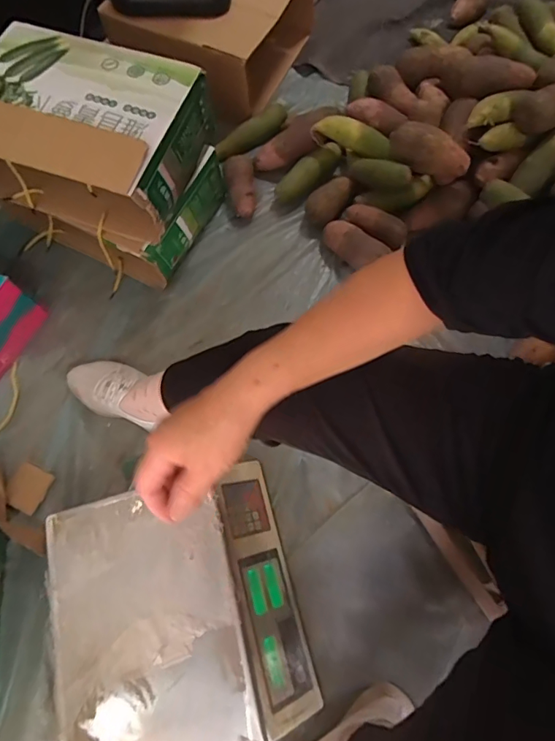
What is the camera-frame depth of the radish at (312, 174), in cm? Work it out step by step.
Opposite edges: (275, 201), (340, 148)
Actual size across the line of sight: about 17.6 cm
Size in the image = sqrt((340 - 275)^2 + (201 - 148)^2) = 84 px
Focal length: about 470 px
Depth = focal length * actual size / size in the image = 470 * 17.6 / 84 = 98.5 cm
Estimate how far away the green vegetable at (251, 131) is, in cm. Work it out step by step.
Opposite edges: (217, 157), (288, 109)
Actual size across the line of sight: about 18.5 cm
Size in the image = sqrt((288 - 217)^2 + (157 - 109)^2) = 86 px
Depth = focal length * actual size / size in the image = 470 * 18.5 / 86 = 101.1 cm
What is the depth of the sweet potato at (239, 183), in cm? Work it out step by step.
Opposite edges: (236, 155), (246, 220)
Actual size across the line of sight: about 13.6 cm
Size in the image = sqrt((246 - 236)^2 + (220 - 155)^2) = 66 px
Depth = focal length * actual size / size in the image = 470 * 13.6 / 66 = 96.8 cm
